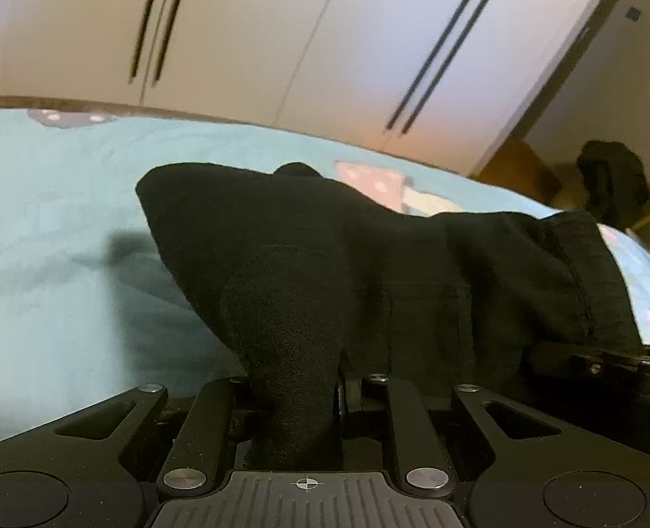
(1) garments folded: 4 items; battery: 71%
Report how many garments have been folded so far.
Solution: 4 items
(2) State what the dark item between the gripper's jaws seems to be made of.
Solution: It seems to be made of soft fabric.
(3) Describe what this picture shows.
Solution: A black gripper holds a piece of black clothing over a light blue bed covering, with pale cabinets with dark handles behind it.
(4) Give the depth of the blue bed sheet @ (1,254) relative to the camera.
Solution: 193 millimetres
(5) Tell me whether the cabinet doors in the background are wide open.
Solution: No, the cabinet doors are closed.
